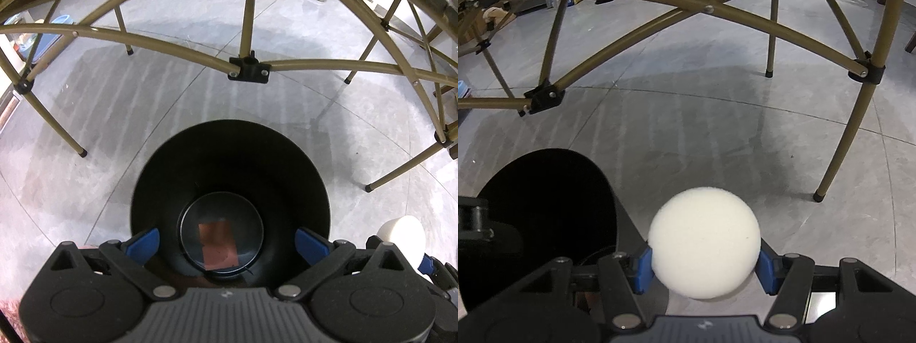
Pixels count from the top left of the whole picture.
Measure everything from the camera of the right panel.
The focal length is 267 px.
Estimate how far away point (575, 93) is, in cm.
75.9
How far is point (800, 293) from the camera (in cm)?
6.9
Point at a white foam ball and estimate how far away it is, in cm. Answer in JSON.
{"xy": [704, 242], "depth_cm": 11.1}
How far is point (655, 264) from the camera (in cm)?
11.3
